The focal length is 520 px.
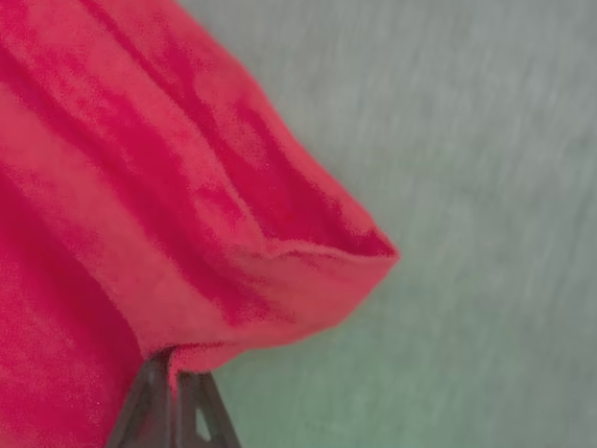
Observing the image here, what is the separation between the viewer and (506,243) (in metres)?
0.127

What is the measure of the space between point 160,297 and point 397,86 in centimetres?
6.8

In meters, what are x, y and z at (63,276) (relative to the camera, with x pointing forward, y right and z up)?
(0.098, -0.047, -0.010)

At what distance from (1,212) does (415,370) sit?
9.5cm

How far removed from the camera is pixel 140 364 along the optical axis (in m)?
0.100

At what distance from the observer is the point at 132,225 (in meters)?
0.099

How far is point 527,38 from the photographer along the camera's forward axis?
13.0 centimetres

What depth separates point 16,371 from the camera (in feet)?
0.306

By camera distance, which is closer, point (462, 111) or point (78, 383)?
point (78, 383)

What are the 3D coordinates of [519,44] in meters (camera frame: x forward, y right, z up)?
(0.129, 0.046, 0.038)

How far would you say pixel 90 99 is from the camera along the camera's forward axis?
3.88 inches

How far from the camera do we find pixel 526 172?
0.421 ft

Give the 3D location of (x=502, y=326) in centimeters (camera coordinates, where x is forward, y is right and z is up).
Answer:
(12.6, 4.4, -2.3)

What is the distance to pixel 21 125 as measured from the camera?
3.78 inches

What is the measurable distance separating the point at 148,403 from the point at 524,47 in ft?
0.358

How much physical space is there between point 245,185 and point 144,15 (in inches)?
1.55

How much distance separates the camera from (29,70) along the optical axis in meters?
0.097

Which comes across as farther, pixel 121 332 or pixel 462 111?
pixel 462 111

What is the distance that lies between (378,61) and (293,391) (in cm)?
7.3

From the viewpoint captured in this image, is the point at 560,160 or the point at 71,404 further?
the point at 560,160

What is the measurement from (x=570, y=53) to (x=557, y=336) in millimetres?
62
